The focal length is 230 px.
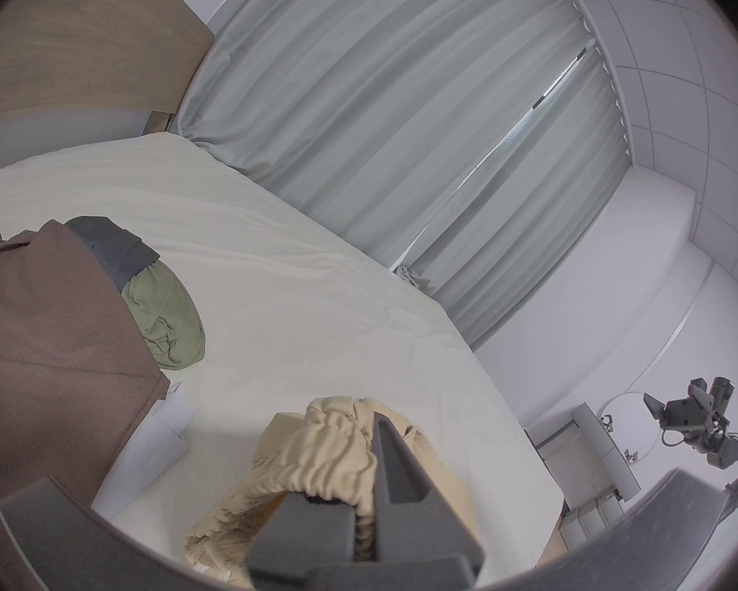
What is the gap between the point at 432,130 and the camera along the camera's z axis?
988 millimetres

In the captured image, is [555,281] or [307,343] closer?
[307,343]

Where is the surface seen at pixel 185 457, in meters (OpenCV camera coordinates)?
(-0.173, 0.155, 0.148)

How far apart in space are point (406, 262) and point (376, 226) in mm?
336

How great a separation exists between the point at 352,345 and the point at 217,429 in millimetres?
332

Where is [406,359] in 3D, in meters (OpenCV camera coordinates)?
(0.106, 0.180, 0.629)

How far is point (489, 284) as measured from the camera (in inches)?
66.42

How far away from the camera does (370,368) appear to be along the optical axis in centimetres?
48.1

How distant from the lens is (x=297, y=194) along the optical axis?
1046mm

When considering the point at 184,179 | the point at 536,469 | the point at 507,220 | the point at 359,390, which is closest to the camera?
the point at 359,390

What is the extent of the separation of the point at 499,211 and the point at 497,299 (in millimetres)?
807

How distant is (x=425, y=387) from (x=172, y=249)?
0.645 metres

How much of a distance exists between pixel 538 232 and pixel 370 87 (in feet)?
5.029

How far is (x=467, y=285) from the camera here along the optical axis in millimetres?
1698

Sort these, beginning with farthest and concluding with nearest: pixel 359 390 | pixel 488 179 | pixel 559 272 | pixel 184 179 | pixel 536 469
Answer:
pixel 559 272
pixel 488 179
pixel 536 469
pixel 184 179
pixel 359 390

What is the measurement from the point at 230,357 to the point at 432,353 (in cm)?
69.2

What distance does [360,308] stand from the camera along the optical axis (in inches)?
26.85

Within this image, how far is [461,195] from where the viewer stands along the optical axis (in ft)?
4.053

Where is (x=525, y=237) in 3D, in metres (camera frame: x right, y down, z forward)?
(1.208, -0.446, 1.534)

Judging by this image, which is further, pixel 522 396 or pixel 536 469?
pixel 522 396

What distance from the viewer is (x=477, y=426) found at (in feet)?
1.943

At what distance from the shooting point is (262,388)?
27.4 centimetres

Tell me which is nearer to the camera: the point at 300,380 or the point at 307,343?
the point at 300,380
